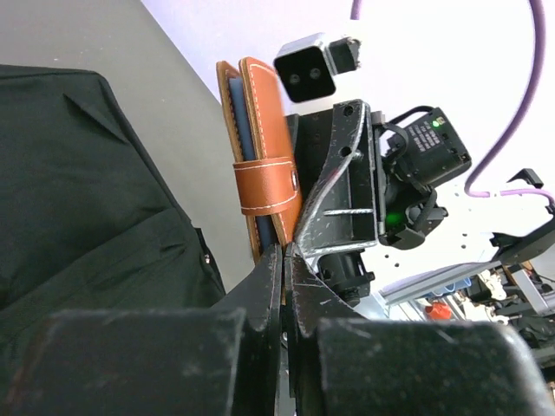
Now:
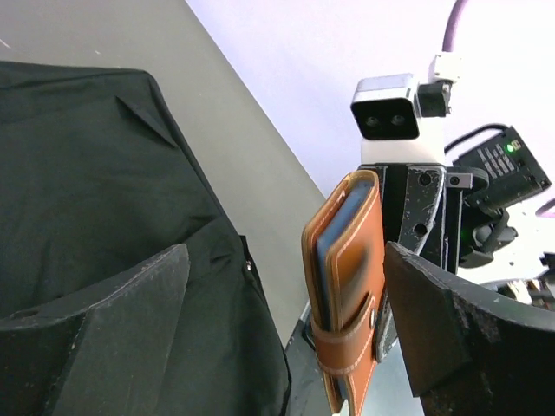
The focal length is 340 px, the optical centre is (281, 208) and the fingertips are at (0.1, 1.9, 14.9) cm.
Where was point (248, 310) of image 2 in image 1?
[205, 301]
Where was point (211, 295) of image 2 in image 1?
[163, 283]
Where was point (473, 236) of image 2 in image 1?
[406, 214]
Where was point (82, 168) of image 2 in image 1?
[26, 160]
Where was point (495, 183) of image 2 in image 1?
[423, 156]
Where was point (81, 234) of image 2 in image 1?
[23, 220]
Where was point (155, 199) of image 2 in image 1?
[103, 191]
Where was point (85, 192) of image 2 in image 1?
[27, 182]
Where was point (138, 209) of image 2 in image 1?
[84, 199]
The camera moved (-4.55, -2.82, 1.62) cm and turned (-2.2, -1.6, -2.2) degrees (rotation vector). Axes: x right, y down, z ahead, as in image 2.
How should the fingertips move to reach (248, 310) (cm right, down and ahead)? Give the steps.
Same point in image 1: (205, 301)
Lens distortion: small
Without the rotation = (205, 301) rotated by (2.2, 1.6, 2.2) degrees = (212, 284)
Parallax in x = 212 − 248 = -36 px
Pixels from centre = 212 − 281 = -69 px
Depth = (focal length × move right − pixels from centre × move ahead) / parallax = (340 × (-4.55) − (-69) × 1.62) / (-36) = (-1547 − (-111.78)) / (-36) = -1435.22 / (-36) = 39.9 cm
Right of the camera ≈ -4.0 cm
Down from the camera ≈ 12.1 cm
Offset = (right, down, depth) − fingertips = (-4.0, 12.1, 39.9) − (0.1, 1.9, 14.9) = (-4.1, 10.2, 25.0) cm
Would the fingertips close on that exact spot? no
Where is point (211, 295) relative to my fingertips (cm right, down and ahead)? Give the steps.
Same point in image 1: (163, 283)
Lens distortion: small
Without the rotation = (163, 283) rotated by (2.2, 1.6, 2.2) degrees = (172, 264)
Parallax in x = 172 − 211 = -39 px
Pixels from centre = 172 − 281 = -109 px
Depth = (focal length × move right − pixels from centre × move ahead) / parallax = (340 × (-4.55) − (-109) × 1.62) / (-39) = (-1547 − (-176.58)) / (-39) = -1370.42 / (-39) = 35.1 cm
Right of the camera = (x − centre x) × depth / focal length = (211 − 281) × 35.1 / 340 = -7.2 cm
Down from the camera = (y − centre y) × depth / focal length = (295 − 208) × 35.1 / 340 = 9.0 cm
Offset = (right, down, depth) − fingertips = (-7.2, 9.0, 35.1) − (0.1, 1.9, 14.9) = (-7.3, 7.1, 20.2) cm
Would the fingertips close on that exact spot? no
